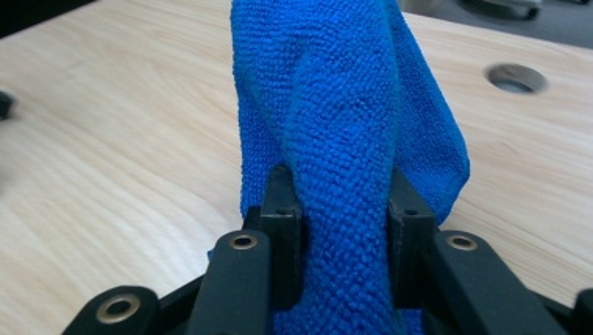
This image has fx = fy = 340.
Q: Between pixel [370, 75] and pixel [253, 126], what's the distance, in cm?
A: approx. 5 cm
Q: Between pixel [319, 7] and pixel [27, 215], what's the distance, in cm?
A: approx. 25 cm
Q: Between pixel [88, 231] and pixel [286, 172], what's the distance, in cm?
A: approx. 18 cm
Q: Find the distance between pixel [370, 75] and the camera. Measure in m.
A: approx. 0.09 m
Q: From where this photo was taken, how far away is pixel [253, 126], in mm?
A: approx. 119 mm
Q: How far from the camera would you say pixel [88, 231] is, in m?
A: approx. 0.22 m
